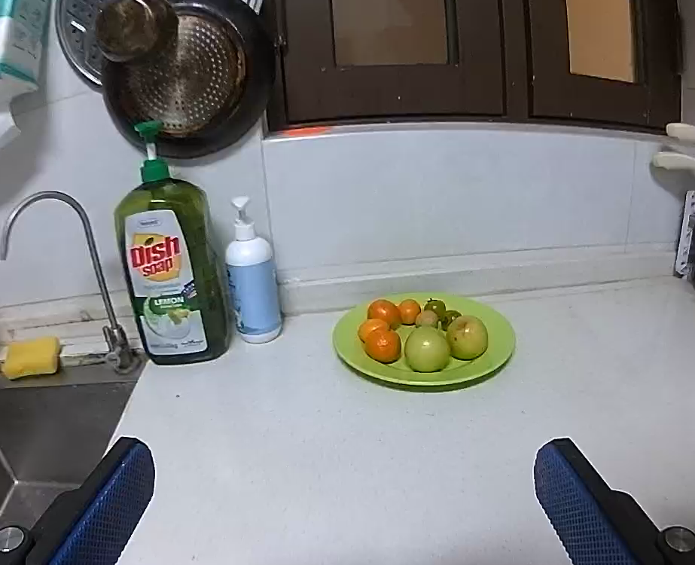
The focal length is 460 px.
Prompt: Tell me the distance between the camera and pixel (x=288, y=431).
(a) 89mm (b) 41mm (c) 426mm (d) 195mm
Response: (c) 426mm

Prompt: Of pixel (x=369, y=231) and pixel (x=401, y=474), is the latter farther from the camera?
(a) Yes (b) No
Response: (b) No

Prompt: Quick one: depth of pixel (x=571, y=493)?
(a) 131mm (b) 86mm
Response: (b) 86mm

Prompt: From where this photo was taken, how far away is pixel (x=435, y=79)?
(a) 992mm (b) 638mm
Response: (b) 638mm

